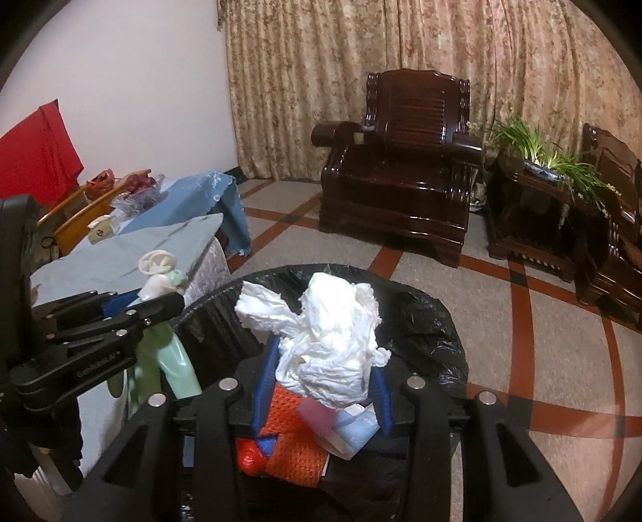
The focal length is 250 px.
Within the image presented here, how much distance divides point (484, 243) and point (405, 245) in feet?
1.725

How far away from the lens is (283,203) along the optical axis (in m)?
1.852

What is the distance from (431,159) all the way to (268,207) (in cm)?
122.8

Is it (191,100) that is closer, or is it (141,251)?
(141,251)

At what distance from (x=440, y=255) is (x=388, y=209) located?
343 millimetres

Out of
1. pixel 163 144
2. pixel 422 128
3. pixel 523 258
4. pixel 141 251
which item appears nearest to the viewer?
pixel 141 251

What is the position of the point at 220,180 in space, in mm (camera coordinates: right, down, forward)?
(-464, -433, 1018)

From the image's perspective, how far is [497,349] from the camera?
2.351 feet

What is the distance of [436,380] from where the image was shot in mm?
178

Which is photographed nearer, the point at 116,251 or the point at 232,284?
the point at 232,284

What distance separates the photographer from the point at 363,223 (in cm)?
124.9

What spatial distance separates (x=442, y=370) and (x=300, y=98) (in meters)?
2.283

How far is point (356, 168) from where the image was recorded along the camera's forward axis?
4.086 feet

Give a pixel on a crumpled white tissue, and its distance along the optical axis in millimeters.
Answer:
(329,341), 97 millimeters

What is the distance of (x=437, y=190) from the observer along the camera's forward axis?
3.173ft

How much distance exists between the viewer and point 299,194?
197.0cm

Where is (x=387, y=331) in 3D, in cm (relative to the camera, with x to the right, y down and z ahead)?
(7.1, 6.1, 25.2)

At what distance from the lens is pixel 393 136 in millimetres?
1405
